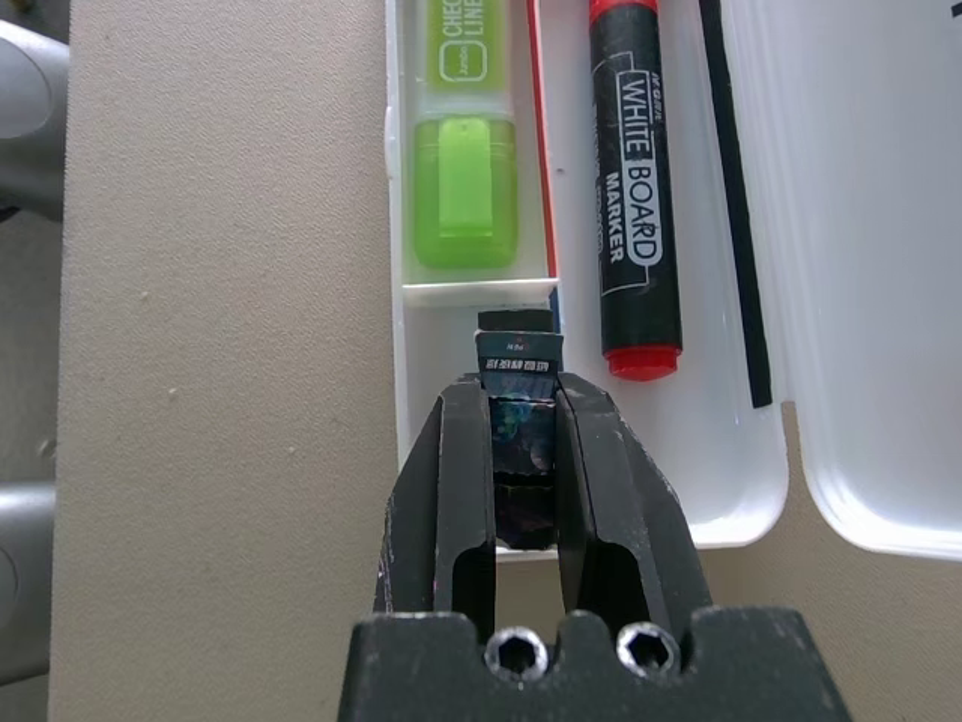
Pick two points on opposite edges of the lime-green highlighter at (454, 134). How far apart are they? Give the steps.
True span: about 2.5 cm
Opposite edges: (415, 134), (514, 134)
Span in the image = 514 - 415 = 99 px
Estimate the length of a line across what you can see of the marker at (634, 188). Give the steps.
True span: about 1.7 cm
Opposite edges: (597, 191), (669, 187)
Span in the image = sqrt((669 - 597)^2 + (191 - 187)^2) = 72 px
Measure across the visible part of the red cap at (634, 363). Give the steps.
True span: about 1.5 cm
Opposite edges: (610, 366), (677, 360)
Span in the image = sqrt((677 - 610)^2 + (366 - 360)^2) = 67 px
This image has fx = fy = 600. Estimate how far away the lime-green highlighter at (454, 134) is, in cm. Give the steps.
Depth = focal length * true span / span in the image = 600 * 2.5 / 99 = 15.2 cm
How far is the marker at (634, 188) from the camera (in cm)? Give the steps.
Depth = focal length * true span / span in the image = 600 * 1.7 / 72 = 14.2 cm
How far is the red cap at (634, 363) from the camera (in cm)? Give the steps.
Depth = focal length * true span / span in the image = 600 * 1.5 / 67 = 13.4 cm
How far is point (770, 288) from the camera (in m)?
0.137
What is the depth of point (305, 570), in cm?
14.1
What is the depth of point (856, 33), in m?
0.125
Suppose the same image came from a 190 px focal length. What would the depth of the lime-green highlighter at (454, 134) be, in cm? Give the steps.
Depth = focal length * true span / span in the image = 190 * 2.5 / 99 = 4.8 cm
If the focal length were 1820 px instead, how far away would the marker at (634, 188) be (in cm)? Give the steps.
Depth = focal length * true span / span in the image = 1820 * 1.7 / 72 = 43.0 cm
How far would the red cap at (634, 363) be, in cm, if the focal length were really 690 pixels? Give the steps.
Depth = focal length * true span / span in the image = 690 * 1.5 / 67 = 15.4 cm
